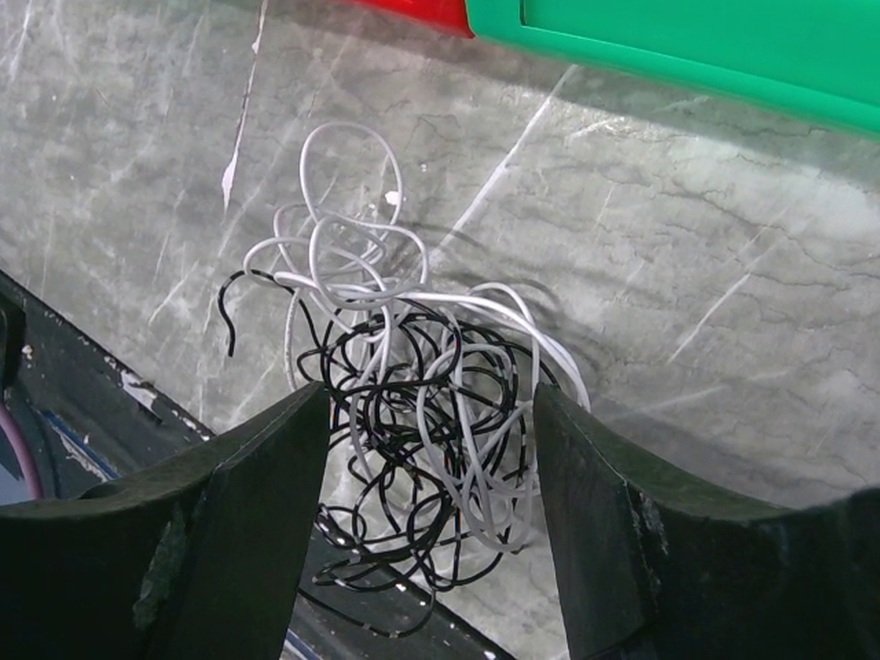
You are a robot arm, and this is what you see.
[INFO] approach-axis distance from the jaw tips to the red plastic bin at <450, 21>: 2.7 in
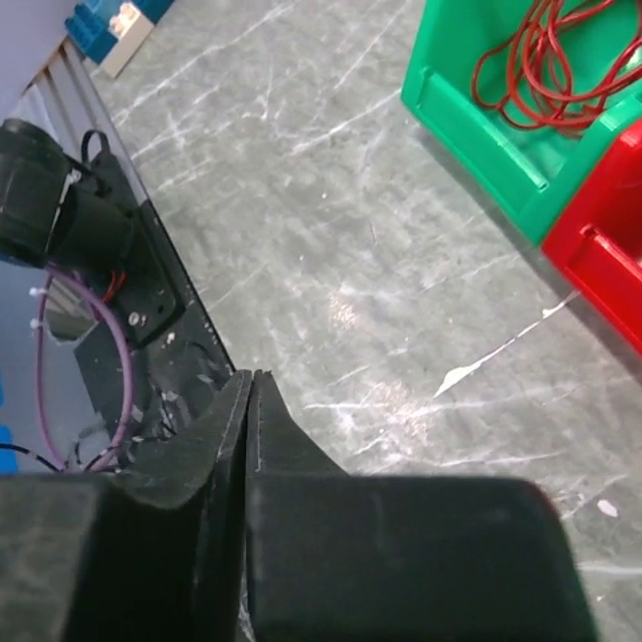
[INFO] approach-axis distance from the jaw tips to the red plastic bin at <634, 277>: 2.5 in
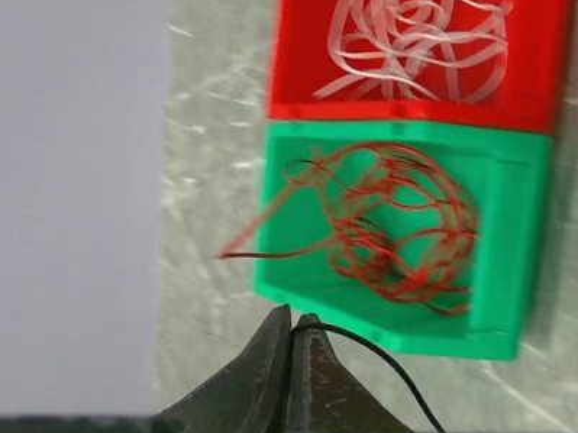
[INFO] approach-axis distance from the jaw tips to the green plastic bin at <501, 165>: 5.5 in
